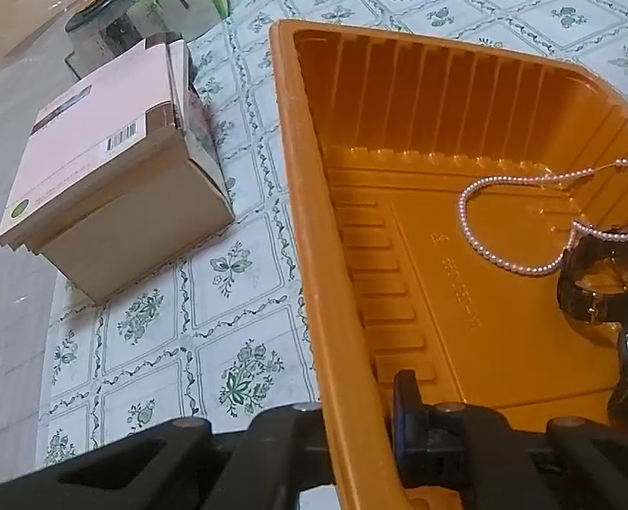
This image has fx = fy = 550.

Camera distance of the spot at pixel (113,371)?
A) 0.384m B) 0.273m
A
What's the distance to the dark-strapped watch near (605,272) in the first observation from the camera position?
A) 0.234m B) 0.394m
A
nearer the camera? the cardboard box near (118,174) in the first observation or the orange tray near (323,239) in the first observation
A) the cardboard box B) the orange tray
B
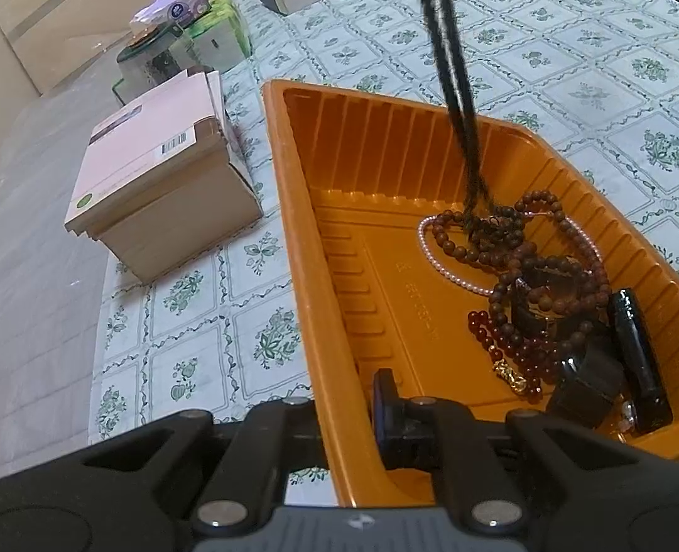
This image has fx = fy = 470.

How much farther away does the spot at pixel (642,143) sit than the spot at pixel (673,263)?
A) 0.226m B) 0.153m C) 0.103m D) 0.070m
D
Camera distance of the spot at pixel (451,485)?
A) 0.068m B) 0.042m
A
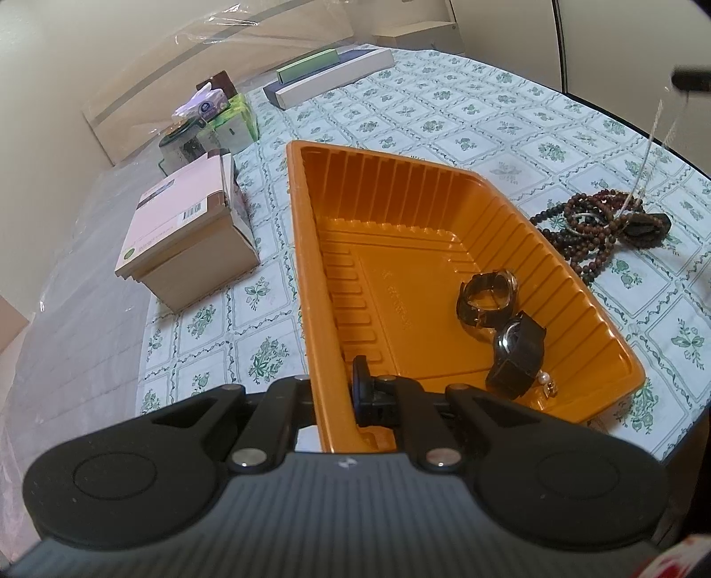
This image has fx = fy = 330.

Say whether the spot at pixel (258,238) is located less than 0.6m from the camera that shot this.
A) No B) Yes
B
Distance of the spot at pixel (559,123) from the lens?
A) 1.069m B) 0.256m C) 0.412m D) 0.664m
C
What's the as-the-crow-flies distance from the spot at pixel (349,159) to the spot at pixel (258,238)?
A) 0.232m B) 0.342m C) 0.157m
A
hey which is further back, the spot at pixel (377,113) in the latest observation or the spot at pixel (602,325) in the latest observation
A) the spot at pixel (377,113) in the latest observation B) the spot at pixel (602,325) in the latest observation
A
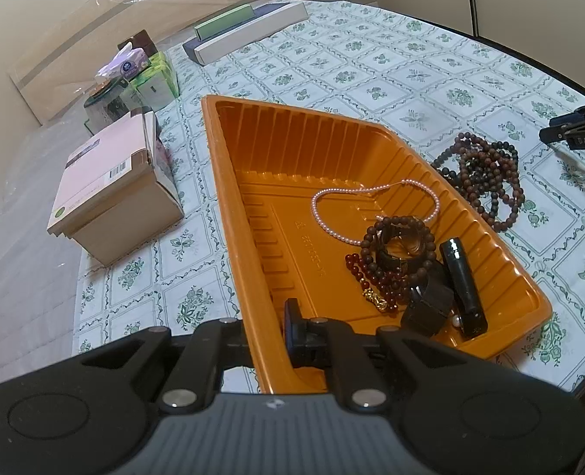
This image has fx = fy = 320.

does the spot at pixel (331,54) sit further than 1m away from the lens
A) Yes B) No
B
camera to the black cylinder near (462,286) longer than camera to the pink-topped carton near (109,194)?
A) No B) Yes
A
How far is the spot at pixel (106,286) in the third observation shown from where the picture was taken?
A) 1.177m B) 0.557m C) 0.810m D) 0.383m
B
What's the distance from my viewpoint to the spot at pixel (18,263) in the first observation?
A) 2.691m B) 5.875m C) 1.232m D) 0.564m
D
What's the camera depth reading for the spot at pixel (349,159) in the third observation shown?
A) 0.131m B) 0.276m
B
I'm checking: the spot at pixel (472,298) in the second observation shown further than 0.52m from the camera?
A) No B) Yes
A
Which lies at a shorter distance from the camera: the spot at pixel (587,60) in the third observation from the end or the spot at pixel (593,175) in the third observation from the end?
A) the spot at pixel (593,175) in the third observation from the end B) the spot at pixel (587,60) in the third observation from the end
A
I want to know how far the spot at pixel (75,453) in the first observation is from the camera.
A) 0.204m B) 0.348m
B
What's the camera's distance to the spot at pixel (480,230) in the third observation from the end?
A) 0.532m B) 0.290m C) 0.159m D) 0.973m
B
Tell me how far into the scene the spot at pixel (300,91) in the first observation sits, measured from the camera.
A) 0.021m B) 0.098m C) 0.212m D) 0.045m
C
